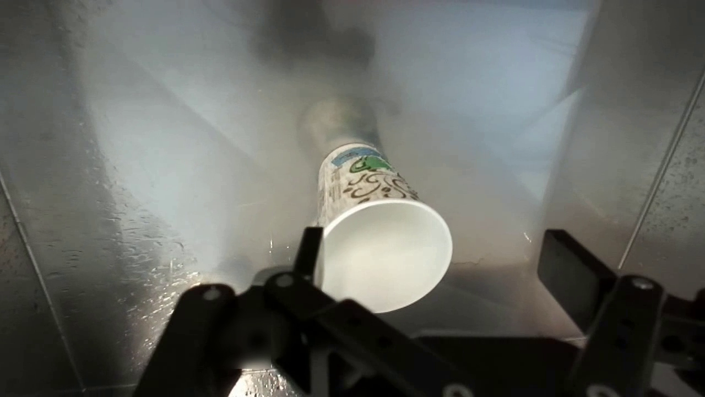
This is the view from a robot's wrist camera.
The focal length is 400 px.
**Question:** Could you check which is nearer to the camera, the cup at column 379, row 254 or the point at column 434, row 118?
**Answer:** The cup at column 379, row 254

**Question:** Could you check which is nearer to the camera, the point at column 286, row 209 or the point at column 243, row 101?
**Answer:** The point at column 243, row 101

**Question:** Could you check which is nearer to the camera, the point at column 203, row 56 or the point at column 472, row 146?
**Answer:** The point at column 203, row 56

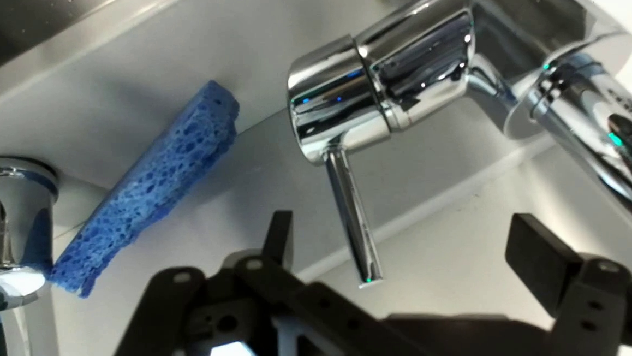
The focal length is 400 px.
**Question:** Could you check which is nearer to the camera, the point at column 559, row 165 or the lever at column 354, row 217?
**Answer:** The lever at column 354, row 217

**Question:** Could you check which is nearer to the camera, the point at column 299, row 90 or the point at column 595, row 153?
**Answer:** The point at column 595, row 153

